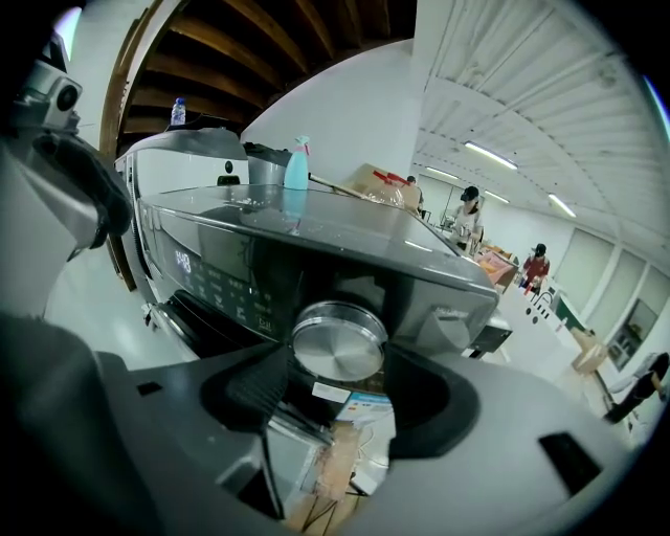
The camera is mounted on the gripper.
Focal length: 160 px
The camera sees the spot at pixel (320,116) at a depth of 1.126 metres.
Comparing how far the spot at pixel (366,118) and the washing machine @ (313,246) are from the camera, the farther is the spot at pixel (366,118).
The camera sees the silver dial @ (338,340) at a depth of 0.088 metres.
The nearer to the camera, of the spot at pixel (463,253) and the spot at pixel (258,266), is the spot at pixel (258,266).
The spot at pixel (440,337) has a depth from the camera of 0.094 metres.
From the viewpoint of this photo, the spot at pixel (319,137) is 1.227 metres away.
